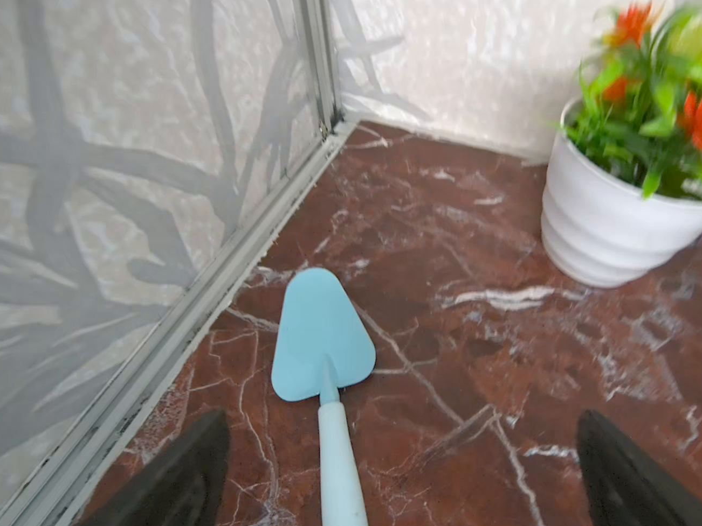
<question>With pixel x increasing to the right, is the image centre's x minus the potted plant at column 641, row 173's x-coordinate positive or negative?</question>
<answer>Negative.</answer>
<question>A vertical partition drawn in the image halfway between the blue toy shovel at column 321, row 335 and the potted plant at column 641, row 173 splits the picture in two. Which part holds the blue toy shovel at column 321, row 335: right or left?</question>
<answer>Left.</answer>
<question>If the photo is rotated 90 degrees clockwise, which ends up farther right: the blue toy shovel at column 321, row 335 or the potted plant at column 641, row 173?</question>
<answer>The potted plant.</answer>
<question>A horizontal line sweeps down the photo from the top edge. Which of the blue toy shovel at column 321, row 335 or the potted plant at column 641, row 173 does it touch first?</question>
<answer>The potted plant.</answer>
